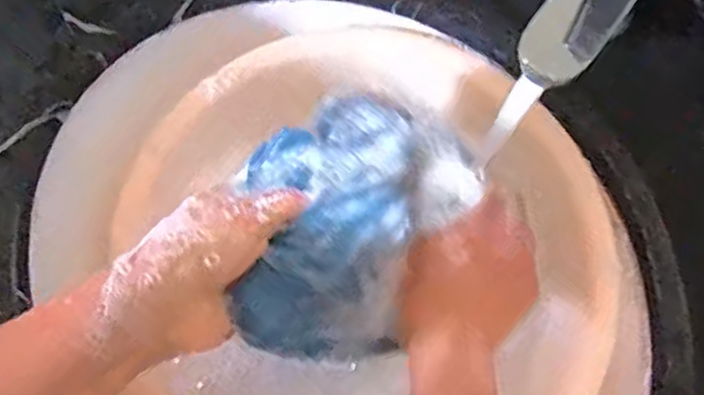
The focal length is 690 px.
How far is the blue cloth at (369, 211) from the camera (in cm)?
37.6
